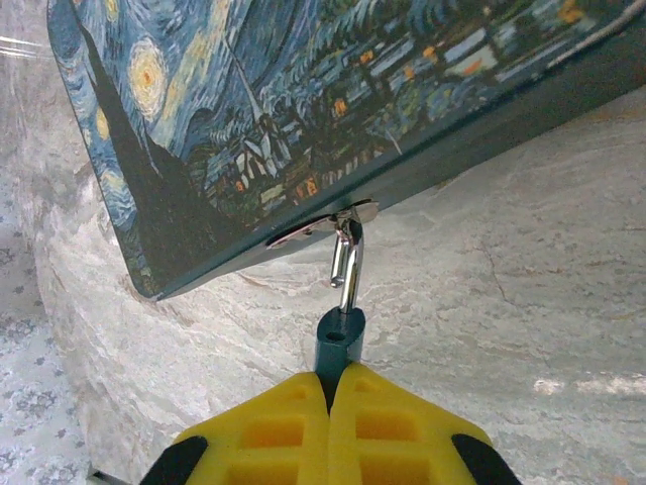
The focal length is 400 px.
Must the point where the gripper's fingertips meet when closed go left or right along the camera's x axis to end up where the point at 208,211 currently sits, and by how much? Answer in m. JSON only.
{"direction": "left", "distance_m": 0.033}

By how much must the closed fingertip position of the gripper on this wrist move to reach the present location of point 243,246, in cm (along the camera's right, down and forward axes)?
(-2.2, -3.5, 1.0)

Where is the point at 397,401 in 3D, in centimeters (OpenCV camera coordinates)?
(1.4, 3.0, 7.5)

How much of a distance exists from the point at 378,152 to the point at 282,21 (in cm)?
3.5

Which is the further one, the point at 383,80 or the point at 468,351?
the point at 468,351

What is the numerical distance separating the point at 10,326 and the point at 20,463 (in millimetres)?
196

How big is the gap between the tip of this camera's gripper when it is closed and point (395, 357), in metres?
0.09

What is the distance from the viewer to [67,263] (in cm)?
45.8

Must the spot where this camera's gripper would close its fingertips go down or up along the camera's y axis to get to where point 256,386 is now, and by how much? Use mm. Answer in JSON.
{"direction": "down", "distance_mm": 54}

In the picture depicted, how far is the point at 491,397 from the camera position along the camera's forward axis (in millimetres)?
146

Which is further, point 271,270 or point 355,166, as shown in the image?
point 271,270

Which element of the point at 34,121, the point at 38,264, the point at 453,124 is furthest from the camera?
the point at 38,264

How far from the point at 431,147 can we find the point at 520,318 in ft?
0.30

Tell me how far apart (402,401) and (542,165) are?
8.8cm

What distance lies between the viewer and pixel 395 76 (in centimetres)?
6.8

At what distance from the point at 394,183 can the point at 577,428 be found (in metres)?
0.11

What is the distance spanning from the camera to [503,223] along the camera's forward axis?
0.13 meters

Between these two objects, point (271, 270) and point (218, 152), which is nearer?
point (218, 152)

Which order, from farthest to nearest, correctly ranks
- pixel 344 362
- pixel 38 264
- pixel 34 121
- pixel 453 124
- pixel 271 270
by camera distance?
pixel 38 264
pixel 34 121
pixel 271 270
pixel 344 362
pixel 453 124

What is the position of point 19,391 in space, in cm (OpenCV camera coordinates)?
(-45.4, 22.1, 58.1)

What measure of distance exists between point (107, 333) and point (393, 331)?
1.168 ft

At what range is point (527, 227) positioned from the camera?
127 millimetres

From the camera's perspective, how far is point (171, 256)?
0.418 ft

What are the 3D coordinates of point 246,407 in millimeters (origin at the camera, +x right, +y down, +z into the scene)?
(-15, 31, 74)

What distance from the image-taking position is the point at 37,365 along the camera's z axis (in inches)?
23.79

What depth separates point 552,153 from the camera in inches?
4.65

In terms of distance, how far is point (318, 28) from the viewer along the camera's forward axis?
0.247ft
